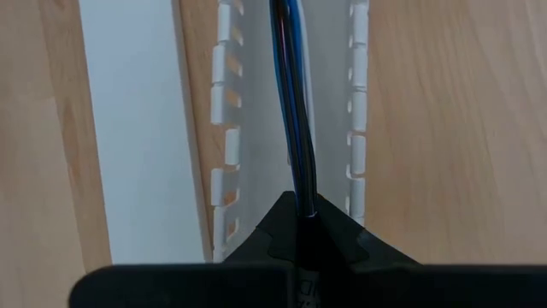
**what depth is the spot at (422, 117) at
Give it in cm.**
Close to 13.2 centimeters.

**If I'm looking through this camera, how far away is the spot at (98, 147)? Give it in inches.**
6.0 inches, roughly.

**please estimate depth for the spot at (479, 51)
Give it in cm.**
Depth: 12.8 centimeters.

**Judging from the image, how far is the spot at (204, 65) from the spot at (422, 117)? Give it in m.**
I get 0.113 meters.

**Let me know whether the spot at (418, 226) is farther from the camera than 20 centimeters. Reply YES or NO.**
NO.

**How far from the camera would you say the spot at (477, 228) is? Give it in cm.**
12.8 centimeters from the camera.

